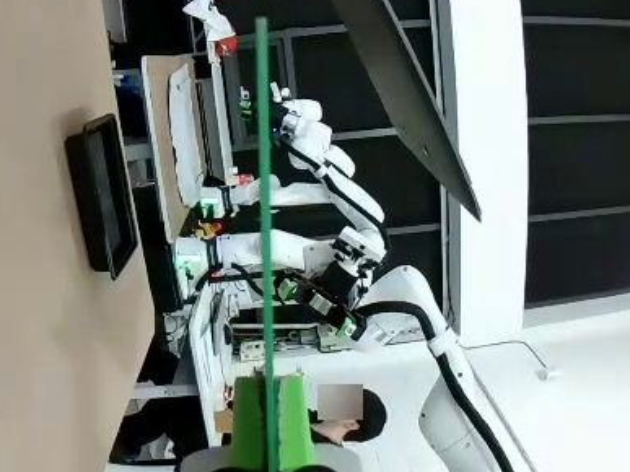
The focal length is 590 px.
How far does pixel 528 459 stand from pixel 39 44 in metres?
3.932

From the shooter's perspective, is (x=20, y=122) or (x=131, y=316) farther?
(x=131, y=316)

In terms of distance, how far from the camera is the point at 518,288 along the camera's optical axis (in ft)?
16.724

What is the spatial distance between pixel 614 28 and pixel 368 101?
2334 mm

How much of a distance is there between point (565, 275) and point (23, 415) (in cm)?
554.0

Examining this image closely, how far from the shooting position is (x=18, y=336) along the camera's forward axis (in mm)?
448

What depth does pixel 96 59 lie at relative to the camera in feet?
2.499

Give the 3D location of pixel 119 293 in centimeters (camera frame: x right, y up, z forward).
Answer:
(-26.7, -7.9, 77.5)

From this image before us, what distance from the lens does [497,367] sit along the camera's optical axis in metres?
4.792

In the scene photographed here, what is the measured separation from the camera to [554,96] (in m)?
4.703

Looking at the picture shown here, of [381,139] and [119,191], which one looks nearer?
[119,191]

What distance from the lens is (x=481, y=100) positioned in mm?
4513

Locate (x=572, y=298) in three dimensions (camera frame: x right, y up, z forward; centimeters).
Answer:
(251.5, -59.6, 537.6)

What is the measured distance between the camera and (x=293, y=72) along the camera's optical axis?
4.638m

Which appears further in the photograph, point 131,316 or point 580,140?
point 580,140

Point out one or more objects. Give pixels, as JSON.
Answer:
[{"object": "PCB", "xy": [264, 210]}]

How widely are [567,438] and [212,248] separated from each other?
3095 millimetres

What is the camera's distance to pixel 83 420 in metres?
0.569
